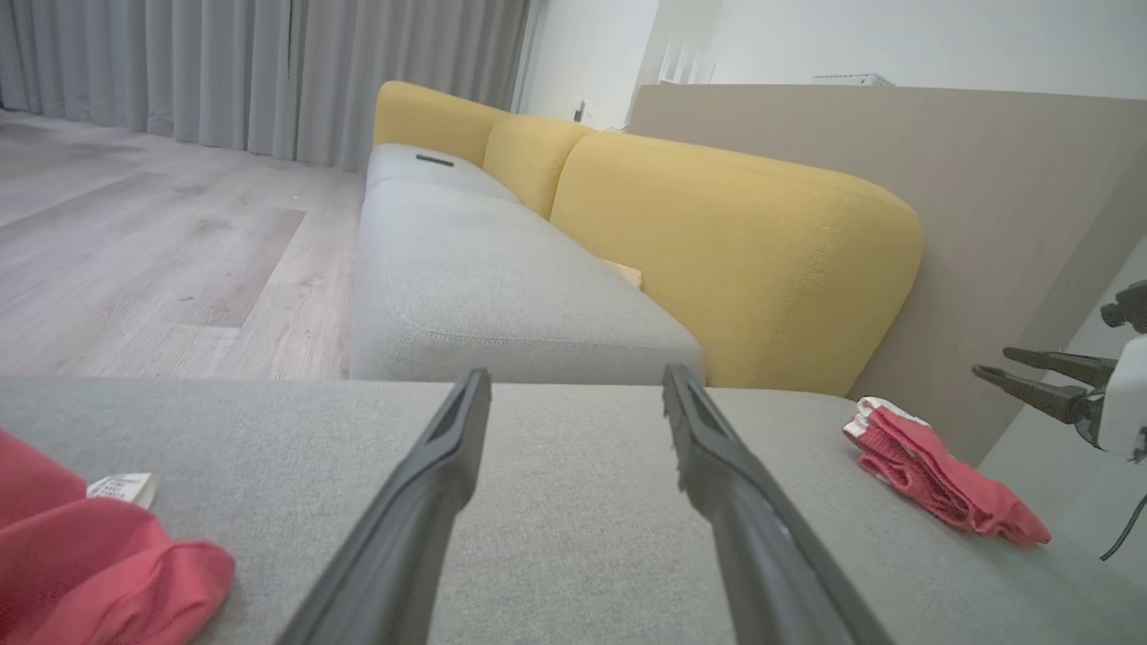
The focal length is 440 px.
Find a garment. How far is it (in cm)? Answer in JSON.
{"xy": [906, 458], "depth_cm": 40.7}
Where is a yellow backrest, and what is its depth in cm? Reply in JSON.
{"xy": [774, 247], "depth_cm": 74.1}
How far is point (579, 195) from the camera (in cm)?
144.2
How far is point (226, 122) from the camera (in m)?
2.788
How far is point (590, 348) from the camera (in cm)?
66.5
